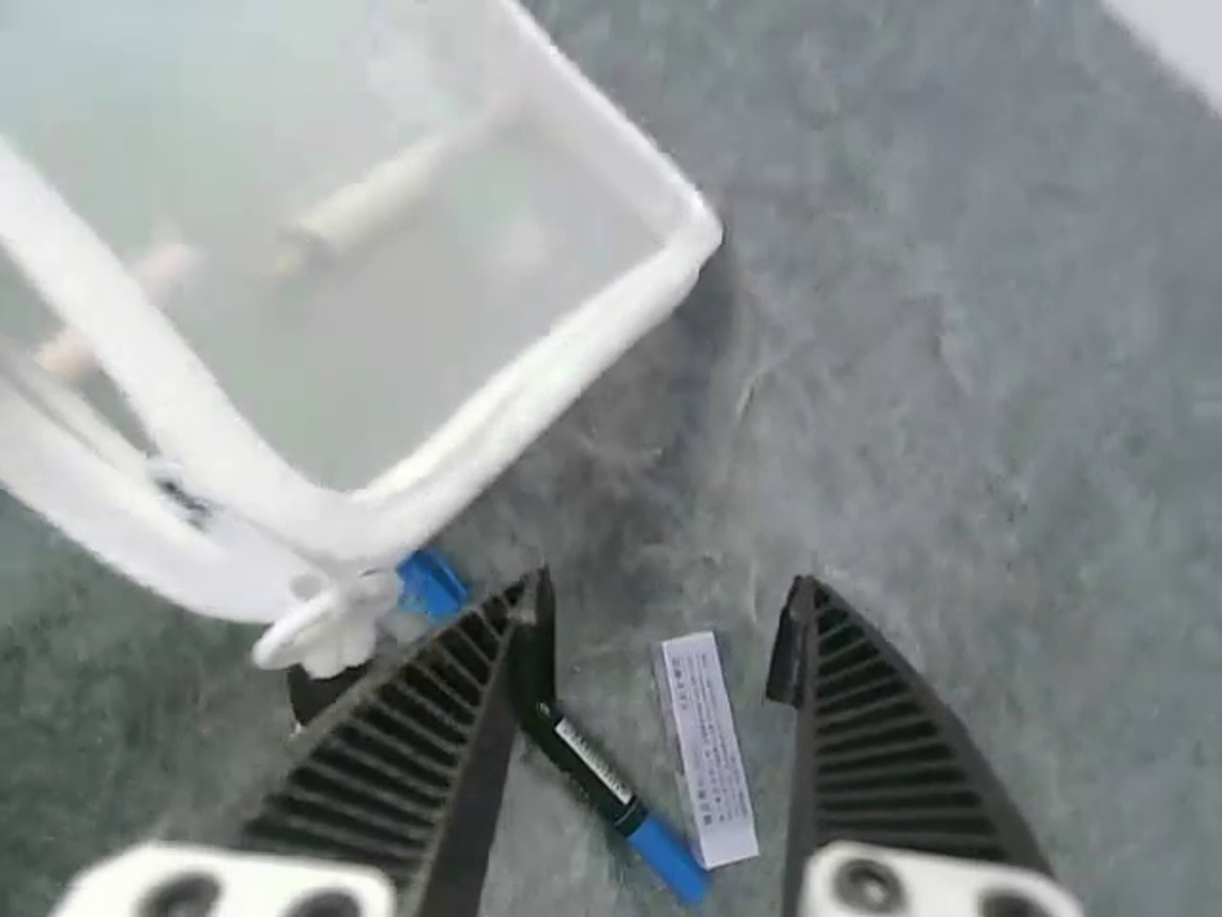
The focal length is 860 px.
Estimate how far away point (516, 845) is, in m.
0.234
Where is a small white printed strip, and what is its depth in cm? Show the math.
Position in the image: (703, 747)
Edge pixels: (676, 757), (738, 743)
Span in the image = √((738 - 676)² + (757 - 743)²) = 64 px
Real span ≈ 1.9 cm
Distance = focal length · real span / span in the image = 860 · 1.9 / 64 = 25.5 cm
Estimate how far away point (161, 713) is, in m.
0.228
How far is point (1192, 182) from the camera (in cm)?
35.4
